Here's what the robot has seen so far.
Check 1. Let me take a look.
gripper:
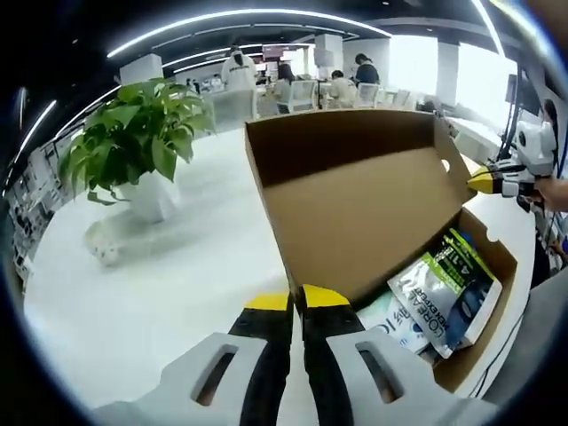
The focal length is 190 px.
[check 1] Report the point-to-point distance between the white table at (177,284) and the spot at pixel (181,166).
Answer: around 46.9 cm
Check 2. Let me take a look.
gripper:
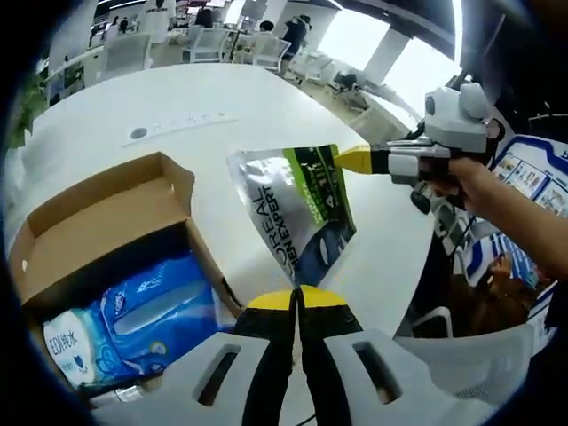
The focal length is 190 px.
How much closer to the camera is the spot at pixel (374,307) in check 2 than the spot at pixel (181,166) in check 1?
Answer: 31.3 cm
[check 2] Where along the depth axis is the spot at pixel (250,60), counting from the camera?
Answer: around 202.9 cm
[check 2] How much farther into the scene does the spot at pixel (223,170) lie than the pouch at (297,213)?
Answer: around 15.1 cm
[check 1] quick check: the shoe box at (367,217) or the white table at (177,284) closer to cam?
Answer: the shoe box
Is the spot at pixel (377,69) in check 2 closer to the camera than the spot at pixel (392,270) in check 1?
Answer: no
